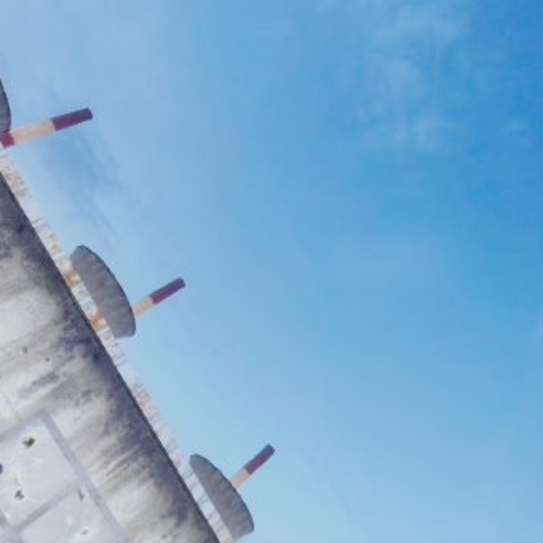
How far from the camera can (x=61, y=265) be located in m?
6.86

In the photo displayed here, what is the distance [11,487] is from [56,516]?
18554 millimetres

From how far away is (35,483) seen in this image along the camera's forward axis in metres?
21.2

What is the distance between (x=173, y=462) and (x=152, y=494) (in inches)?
25.8

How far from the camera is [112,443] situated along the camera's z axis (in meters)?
7.34

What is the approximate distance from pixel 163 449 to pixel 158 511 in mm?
964

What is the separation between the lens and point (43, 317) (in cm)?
705

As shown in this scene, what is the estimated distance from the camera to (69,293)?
7.10 m

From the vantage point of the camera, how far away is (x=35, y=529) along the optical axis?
69.0 ft

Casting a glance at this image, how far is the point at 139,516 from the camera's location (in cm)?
742

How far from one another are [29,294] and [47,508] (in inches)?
110

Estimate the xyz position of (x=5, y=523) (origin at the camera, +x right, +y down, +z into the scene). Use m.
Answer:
(-3.31, 3.14, 6.58)

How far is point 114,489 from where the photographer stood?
728 centimetres

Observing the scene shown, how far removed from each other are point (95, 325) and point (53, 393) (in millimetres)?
1062

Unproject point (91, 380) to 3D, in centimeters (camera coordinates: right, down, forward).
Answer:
(-250, 153, 729)

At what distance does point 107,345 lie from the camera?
7.06 m

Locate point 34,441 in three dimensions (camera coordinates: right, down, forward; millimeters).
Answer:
(-9634, 6939, 21375)

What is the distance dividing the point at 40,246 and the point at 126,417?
2.69 m
